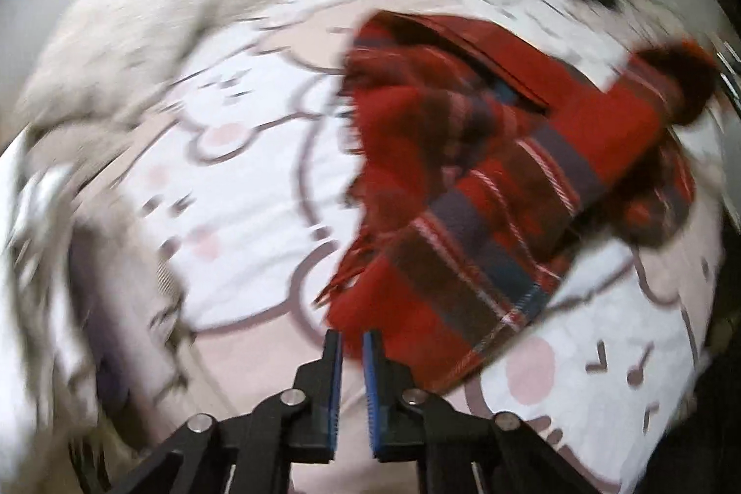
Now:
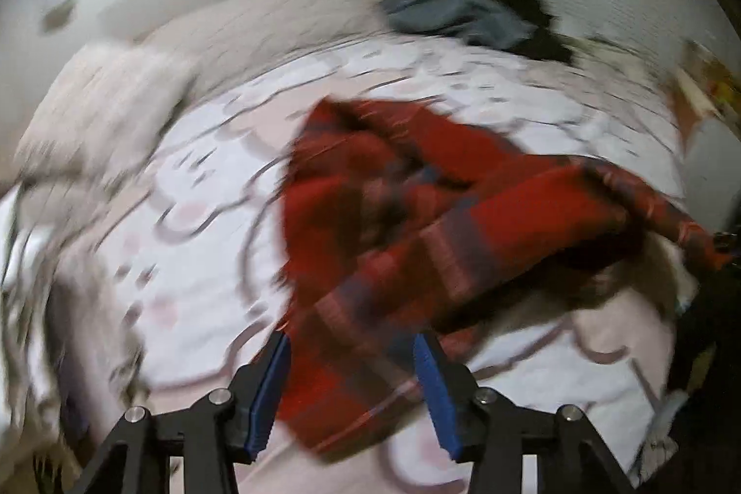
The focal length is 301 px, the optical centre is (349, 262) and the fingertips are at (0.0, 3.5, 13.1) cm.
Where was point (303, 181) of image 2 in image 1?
[377, 88]
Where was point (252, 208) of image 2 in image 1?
[303, 123]
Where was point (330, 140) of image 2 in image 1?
[394, 51]
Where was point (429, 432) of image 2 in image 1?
[518, 362]
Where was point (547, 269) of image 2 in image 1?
[619, 202]
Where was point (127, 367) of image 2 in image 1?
[169, 311]
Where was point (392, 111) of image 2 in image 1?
[458, 25]
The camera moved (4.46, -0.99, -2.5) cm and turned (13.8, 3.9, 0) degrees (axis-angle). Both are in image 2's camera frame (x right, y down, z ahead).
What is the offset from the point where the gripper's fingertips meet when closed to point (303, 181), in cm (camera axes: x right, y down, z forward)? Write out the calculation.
Match in image 1: (377, 88)
Lens distortion: too large to triangulate
Depth by eye ~ 24.2 cm
Right of the camera ~ -3.8 cm
Down from the camera ~ -6.7 cm
From the fingertips = (right, down, depth) - fingertips = (-3.8, -6.7, 24.2) - (0.0, 3.5, 13.1) = (-3.8, -10.2, 11.1) cm
If I closed now, would that point be between the fingertips? no
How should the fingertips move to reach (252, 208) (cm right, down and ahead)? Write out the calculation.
Match in image 1: (303, 123)
Lens distortion: small
Corrected for the turn = (303, 123) rotated by (-13.8, -3.9, 0) degrees = (286, 202)
Disparity in x = 286 - 252 = 34 px
Pixels from centre = 286 - 349 = -63 px
Depth = (focal length * move right - pixels from centre * move ahead) / disparity = (301 * 4.46 - (-63) * (-2.5)) / 34 = (1342.46 - 157.5) / 34 = 1184.96 / 34 = 34.9 cm
Right of the camera ~ -11.7 cm
Down from the camera ~ -6.5 cm
From the fingertips = (right, down, depth) - fingertips = (-11.7, -6.5, 34.9) - (0.0, 3.5, 13.1) = (-11.7, -10.0, 21.8) cm
If I closed now, would that point be between the fingertips? no
